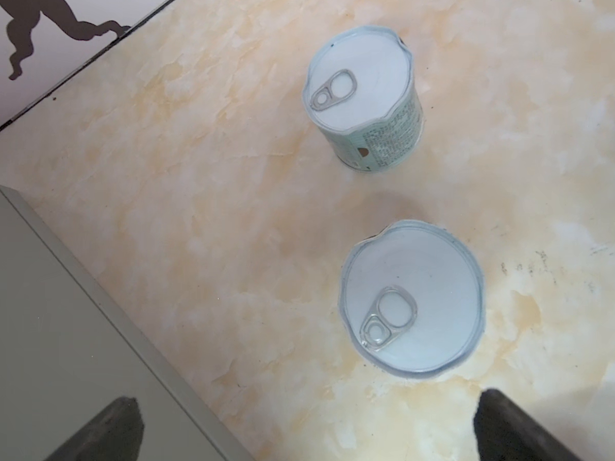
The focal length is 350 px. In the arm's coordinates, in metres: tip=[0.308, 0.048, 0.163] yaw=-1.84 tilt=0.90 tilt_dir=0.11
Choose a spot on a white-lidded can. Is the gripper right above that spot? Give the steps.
White-lidded can: pixel (360, 94)
Spot straight below the gripper: (400, 374)
Error right in the image ≈ 0.001 m
Error up in the image ≈ 0.157 m
Image right, in the arm's axes = (cos(yaw), sin(yaw)) = (cos(-1.84), sin(-1.84)) = (-0.266, -0.964)
Image up, in the arm's axes = (-sin(yaw), cos(yaw)) = (0.964, -0.266)
Move = error right · image right + error up · image up = 0.001 · (-0.266, -0.964) + 0.157 · (0.964, -0.266) = (0.151, -0.043) m
Target = tip + move = (0.308, 0.048) + (0.151, -0.043) = (0.459, 0.005) m
Length of the move = √(0.151² + (-0.043)²) = 0.157 m
Lined up (within 0.02 m)? 0.157 ≥ 0.02, so no
